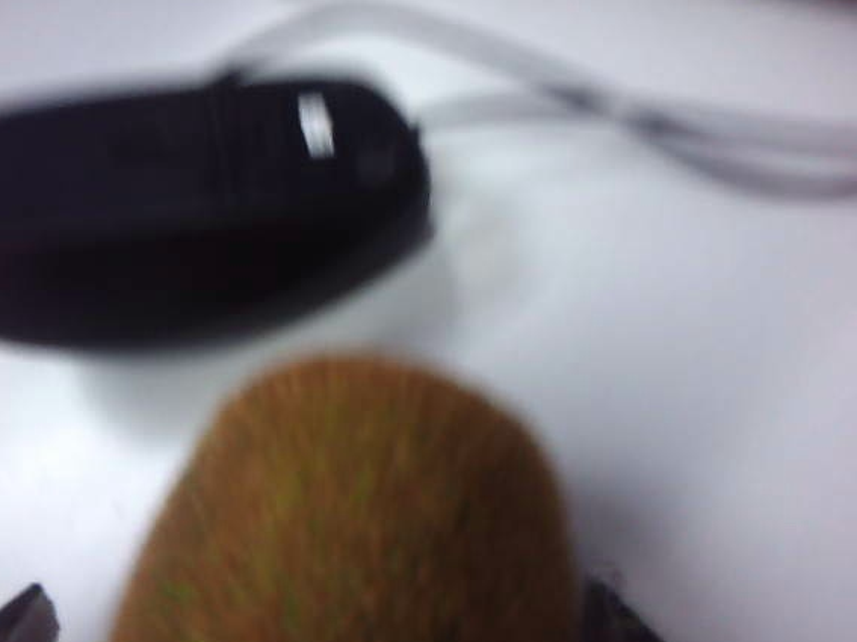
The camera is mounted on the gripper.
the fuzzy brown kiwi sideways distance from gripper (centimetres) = 0.7 right
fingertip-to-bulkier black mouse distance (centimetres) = 6.6
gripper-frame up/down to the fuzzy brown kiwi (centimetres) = 2.7 up
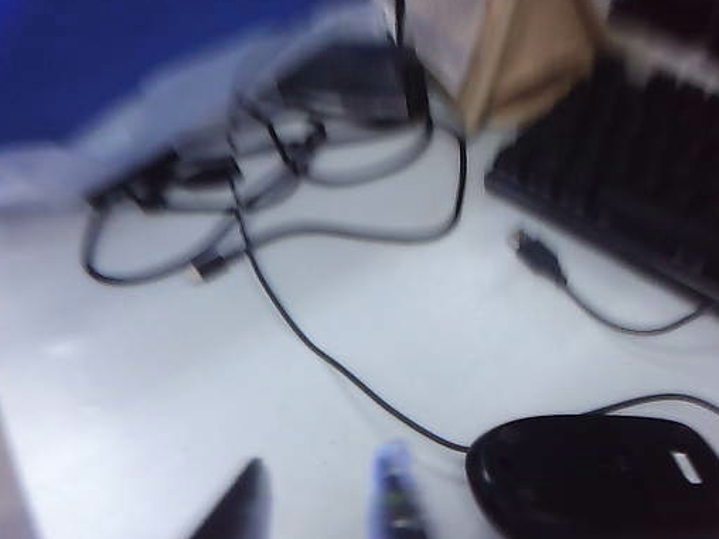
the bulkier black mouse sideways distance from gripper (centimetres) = 7.7 right
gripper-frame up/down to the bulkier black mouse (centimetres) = 12.9 down
